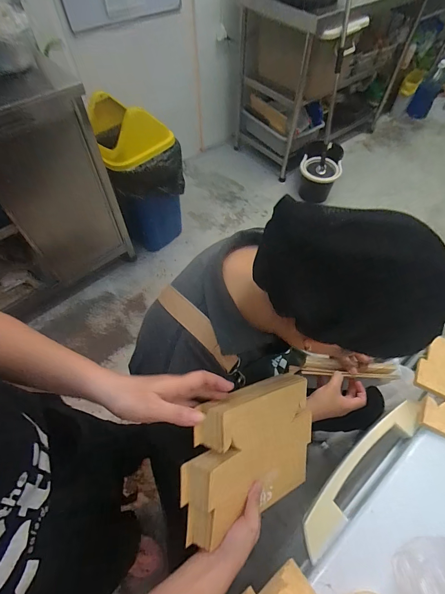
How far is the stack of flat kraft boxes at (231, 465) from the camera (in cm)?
44.1
